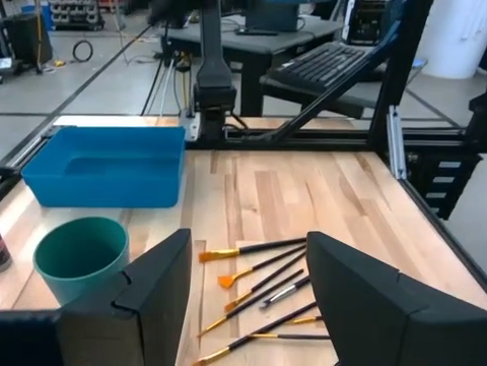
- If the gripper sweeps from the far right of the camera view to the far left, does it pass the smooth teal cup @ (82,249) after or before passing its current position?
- after
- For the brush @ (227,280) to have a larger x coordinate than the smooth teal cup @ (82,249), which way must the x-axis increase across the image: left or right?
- right
